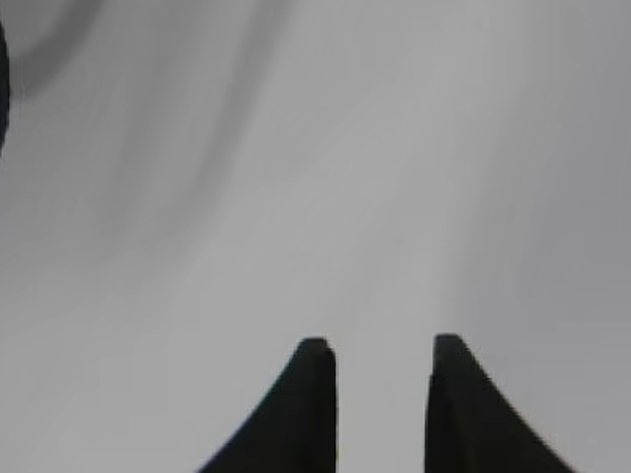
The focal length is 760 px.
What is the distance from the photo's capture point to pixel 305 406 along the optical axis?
0.095 meters

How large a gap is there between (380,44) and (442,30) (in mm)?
26

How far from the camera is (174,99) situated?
0.986 feet

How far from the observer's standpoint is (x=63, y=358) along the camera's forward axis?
1.018ft

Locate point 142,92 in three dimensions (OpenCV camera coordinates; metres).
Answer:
(-0.065, -0.055, 0.299)

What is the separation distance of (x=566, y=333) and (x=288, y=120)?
0.151 m

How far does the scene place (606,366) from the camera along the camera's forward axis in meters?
0.333

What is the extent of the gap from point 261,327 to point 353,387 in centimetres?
4.7

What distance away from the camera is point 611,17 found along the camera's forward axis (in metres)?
0.312

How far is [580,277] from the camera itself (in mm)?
326

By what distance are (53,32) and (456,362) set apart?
238 millimetres

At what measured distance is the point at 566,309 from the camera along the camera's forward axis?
327mm

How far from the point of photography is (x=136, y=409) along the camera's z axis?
1.036 ft

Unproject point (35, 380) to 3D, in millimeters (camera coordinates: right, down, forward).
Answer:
(-108, 56, 310)

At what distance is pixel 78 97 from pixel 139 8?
40mm

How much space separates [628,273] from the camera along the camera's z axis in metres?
0.328

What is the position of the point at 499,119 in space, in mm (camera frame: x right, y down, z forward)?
(76, -49, 313)
